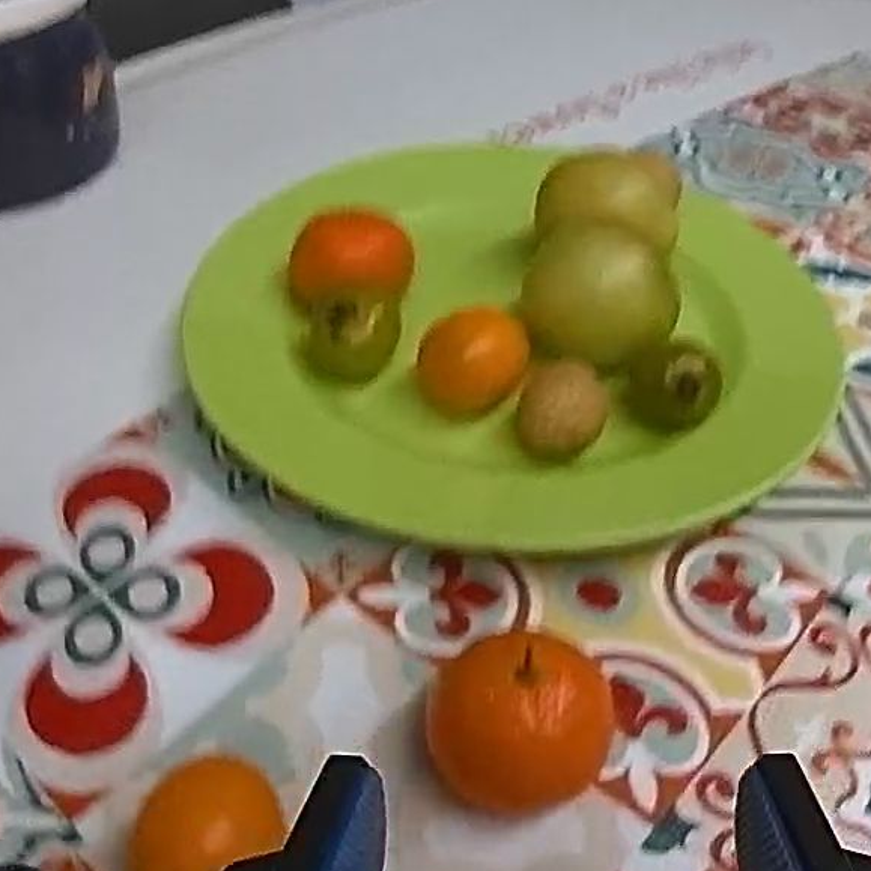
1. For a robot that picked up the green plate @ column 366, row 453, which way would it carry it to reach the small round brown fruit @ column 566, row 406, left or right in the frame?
Right.
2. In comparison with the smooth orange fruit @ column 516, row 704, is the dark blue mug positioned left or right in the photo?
Left.
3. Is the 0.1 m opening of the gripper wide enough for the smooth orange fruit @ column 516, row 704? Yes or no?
Yes.
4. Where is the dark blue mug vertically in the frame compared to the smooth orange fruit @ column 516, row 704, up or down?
Up.
